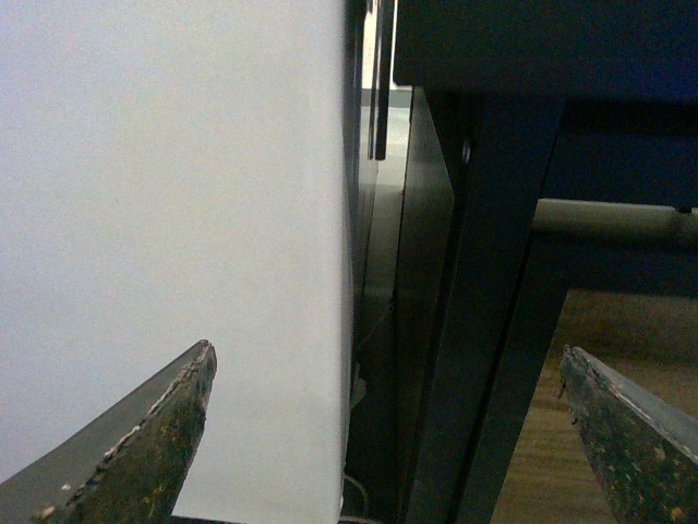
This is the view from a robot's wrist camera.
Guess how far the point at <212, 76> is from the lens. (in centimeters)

The point at <212, 76> sits about 20.6 cm away.

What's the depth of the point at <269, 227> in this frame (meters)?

Approximately 0.249 m.

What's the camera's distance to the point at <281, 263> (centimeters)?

That's 26.2 cm.

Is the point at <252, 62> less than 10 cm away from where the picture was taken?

no

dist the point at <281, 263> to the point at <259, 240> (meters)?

I get 0.020 m.

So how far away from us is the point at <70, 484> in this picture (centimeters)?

About 6.0 cm from the camera.

